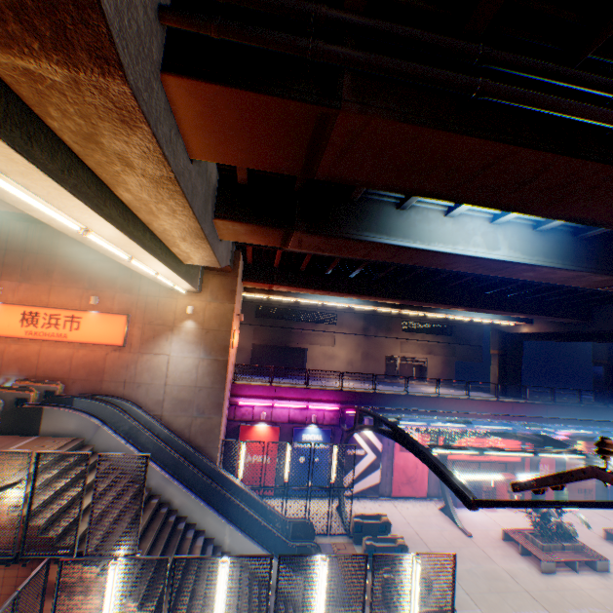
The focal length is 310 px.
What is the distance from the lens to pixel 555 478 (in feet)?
9.93

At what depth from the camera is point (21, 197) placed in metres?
4.85

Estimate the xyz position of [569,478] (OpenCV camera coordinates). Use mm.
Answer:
(2444, 1604, 2892)

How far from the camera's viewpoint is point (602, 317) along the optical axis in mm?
23941

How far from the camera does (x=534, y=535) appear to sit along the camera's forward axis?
1713 cm

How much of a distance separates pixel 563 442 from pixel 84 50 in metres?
18.4

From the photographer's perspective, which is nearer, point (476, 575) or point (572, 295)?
point (476, 575)

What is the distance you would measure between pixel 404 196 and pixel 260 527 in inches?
586

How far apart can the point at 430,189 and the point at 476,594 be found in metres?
17.4

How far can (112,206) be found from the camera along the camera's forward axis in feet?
20.3

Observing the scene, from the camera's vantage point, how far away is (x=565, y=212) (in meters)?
7.16

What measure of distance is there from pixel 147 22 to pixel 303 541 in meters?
17.9

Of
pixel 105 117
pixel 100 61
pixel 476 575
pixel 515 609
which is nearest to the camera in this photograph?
pixel 100 61

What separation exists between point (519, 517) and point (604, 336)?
1568 cm

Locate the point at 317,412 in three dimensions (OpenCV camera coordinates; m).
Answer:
(0.73, 7.28, 21.31)

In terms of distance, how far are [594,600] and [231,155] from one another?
75.4ft

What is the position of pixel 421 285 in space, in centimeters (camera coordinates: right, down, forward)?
(832, -154, 2260)

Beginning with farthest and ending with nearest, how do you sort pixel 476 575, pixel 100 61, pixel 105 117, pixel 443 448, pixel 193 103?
pixel 476 575 > pixel 443 448 > pixel 193 103 > pixel 105 117 > pixel 100 61

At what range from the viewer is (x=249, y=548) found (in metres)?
11.9

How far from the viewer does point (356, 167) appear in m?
6.06

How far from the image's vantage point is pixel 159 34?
4023 mm

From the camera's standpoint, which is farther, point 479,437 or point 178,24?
point 479,437

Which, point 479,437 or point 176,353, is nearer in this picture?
point 176,353
